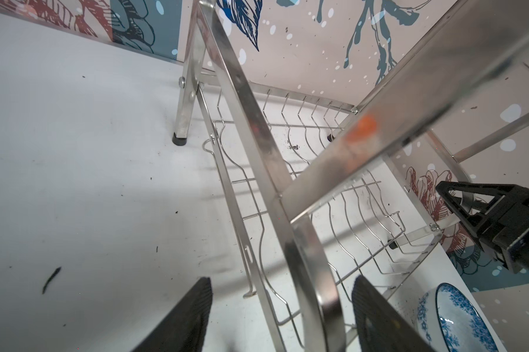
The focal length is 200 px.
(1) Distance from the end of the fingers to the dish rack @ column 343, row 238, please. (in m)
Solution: 0.240 metres
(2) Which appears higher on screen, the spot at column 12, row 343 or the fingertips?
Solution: the fingertips
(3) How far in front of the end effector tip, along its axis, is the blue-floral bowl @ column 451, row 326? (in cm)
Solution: 10.2 centimetres
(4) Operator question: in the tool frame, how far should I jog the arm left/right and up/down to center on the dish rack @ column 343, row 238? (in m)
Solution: 0.100 metres right; 0.137 metres down
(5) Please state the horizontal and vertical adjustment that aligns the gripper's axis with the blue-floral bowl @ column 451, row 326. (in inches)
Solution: 10.0 inches right; 9.3 inches down
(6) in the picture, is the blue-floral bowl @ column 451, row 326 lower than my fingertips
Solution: yes
